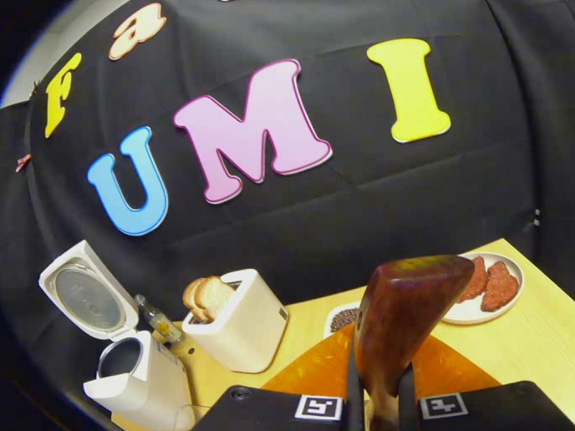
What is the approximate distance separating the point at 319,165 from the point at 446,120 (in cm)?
35.4

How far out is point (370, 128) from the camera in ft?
1.95

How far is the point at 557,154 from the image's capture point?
434mm

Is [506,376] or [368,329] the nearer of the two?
[368,329]

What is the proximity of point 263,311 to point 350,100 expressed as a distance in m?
0.58

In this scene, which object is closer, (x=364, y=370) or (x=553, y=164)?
(x=364, y=370)

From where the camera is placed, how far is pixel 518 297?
31.2 centimetres

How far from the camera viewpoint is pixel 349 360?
99 millimetres

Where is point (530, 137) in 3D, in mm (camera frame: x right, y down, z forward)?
(690, -271, 516)

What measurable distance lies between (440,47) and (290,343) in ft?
2.96

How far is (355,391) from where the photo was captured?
0.249ft

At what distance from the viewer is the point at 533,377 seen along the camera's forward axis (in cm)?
17.6

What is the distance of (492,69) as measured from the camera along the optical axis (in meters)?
0.47

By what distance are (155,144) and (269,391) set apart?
30.33 inches

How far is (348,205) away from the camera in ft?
2.17

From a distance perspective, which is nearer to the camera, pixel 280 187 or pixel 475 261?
pixel 475 261

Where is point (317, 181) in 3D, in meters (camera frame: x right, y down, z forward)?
(0.071, -0.094, 0.654)

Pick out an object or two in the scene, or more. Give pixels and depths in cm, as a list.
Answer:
- wooden spoon [401,316]: 6.4 cm
